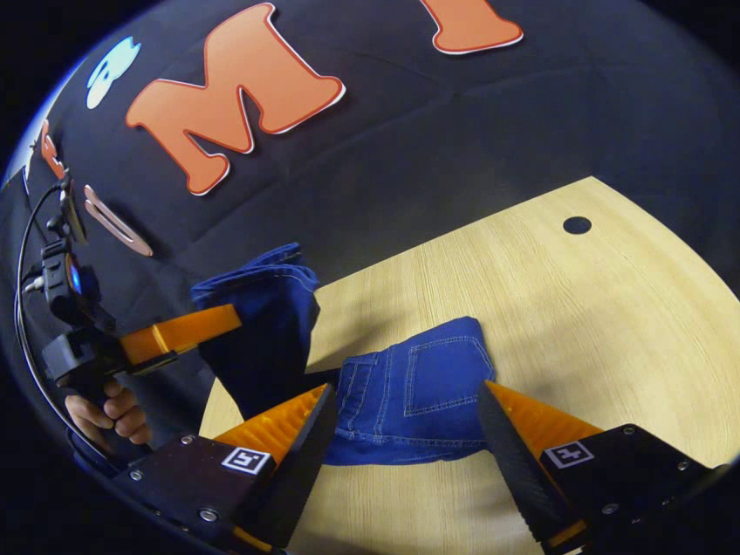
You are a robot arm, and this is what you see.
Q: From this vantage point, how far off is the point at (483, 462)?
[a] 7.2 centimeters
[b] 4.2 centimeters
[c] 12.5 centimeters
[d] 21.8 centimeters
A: [d] 21.8 centimeters
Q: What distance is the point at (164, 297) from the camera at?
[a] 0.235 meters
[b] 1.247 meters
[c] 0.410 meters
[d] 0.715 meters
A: [d] 0.715 meters
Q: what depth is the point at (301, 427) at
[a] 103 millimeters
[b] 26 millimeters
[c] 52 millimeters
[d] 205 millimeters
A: [a] 103 millimeters
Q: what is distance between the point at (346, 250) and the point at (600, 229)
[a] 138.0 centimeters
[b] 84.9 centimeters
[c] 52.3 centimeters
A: [c] 52.3 centimeters
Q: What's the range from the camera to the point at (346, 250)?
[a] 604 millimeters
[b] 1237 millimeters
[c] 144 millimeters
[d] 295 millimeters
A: [a] 604 millimeters
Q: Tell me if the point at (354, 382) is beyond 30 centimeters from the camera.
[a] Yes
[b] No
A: [a] Yes
